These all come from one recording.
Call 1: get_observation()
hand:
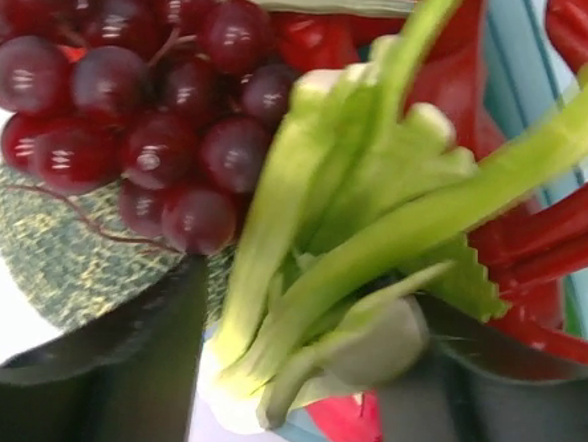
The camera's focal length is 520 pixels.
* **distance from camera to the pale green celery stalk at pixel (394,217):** 107 millimeters.
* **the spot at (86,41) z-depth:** 134 millimeters.
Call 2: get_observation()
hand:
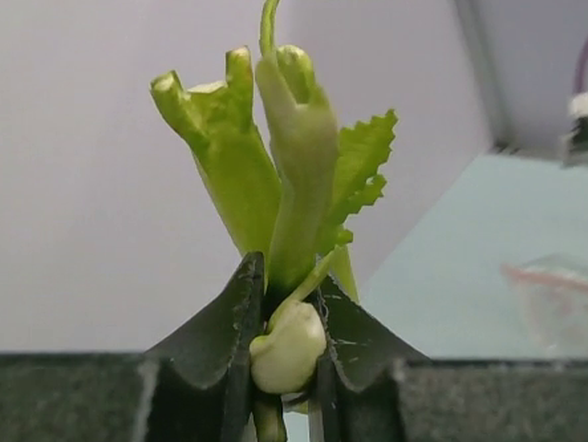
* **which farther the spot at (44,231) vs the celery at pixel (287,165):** The spot at (44,231).
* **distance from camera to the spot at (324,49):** 794 millimeters.
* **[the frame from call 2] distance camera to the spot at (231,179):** 141 millimeters.
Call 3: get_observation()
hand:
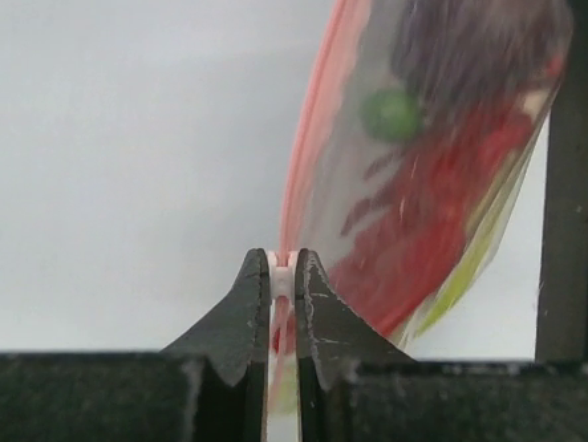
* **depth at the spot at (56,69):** 554 millimeters.
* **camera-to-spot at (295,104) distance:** 457 millimeters.
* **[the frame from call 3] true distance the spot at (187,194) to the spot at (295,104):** 131 millimeters.
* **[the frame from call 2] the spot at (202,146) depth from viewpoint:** 139 millimeters.
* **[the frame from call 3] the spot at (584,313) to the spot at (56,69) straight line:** 553 millimeters.
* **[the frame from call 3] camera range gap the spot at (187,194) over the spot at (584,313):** 115 millimeters.
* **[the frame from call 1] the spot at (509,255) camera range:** 121 millimeters.
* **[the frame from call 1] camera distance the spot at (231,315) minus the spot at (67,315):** -54 millimeters.
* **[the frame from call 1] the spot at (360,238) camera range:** 111 millimeters.
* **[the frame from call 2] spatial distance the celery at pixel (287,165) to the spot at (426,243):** 886 millimeters.
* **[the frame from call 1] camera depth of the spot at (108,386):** 69 millimeters.
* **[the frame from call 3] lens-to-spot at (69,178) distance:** 533 millimeters.
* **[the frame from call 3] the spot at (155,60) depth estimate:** 511 millimeters.
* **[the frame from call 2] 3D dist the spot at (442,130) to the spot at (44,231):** 743 millimeters.
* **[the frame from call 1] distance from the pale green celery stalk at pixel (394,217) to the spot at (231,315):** 54 millimeters.
